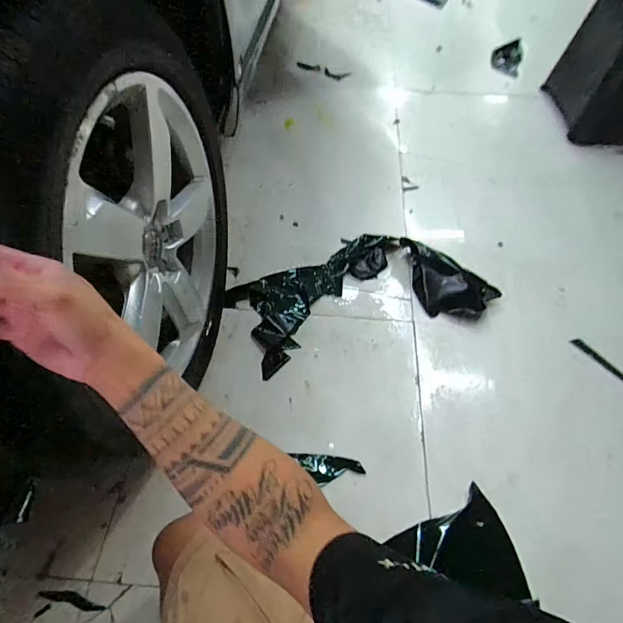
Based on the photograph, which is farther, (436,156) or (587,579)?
(436,156)

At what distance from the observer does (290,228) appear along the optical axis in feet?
4.02

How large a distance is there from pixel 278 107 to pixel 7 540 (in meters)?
1.63

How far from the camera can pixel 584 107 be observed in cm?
136.3

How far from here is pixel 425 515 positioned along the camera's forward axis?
0.77 metres

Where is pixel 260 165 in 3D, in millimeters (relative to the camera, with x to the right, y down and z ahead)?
(-179, -512, 1418)

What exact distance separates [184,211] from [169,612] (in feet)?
2.05

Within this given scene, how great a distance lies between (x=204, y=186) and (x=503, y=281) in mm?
818

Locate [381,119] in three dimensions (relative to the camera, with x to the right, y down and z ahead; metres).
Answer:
(0.274, -0.751, 1.582)

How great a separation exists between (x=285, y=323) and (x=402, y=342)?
0.956 ft

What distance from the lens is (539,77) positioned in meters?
2.24

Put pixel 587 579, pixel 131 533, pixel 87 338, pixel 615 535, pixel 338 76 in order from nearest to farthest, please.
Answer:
pixel 87 338, pixel 131 533, pixel 615 535, pixel 587 579, pixel 338 76

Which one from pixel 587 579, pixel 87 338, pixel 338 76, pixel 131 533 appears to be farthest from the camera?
pixel 338 76

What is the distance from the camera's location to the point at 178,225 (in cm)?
75.1

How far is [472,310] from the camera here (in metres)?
1.00

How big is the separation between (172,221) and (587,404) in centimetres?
106.2

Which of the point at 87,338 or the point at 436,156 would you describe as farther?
the point at 436,156

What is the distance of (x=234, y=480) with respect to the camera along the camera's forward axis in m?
0.31

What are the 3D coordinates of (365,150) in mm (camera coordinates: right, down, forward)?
(195, -586, 1468)

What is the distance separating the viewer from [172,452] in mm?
311

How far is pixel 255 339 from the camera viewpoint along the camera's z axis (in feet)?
3.21

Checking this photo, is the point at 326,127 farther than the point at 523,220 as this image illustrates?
Yes

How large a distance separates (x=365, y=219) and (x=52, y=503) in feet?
3.42
